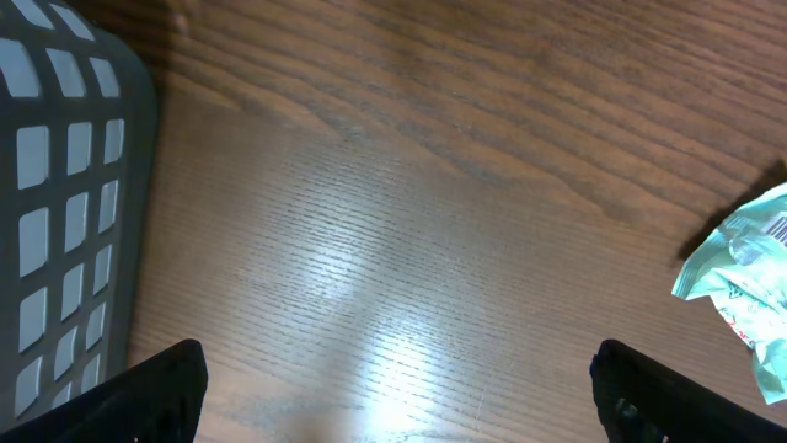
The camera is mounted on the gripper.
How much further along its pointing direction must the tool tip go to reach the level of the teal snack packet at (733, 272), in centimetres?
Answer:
Still 13.0 cm.
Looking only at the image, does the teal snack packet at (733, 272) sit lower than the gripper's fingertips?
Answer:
No.
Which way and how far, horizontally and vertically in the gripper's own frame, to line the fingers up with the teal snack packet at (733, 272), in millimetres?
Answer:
Move 203 mm right and 59 mm down.
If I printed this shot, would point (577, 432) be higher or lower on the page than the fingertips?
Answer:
Point (577, 432) is lower in the shot.
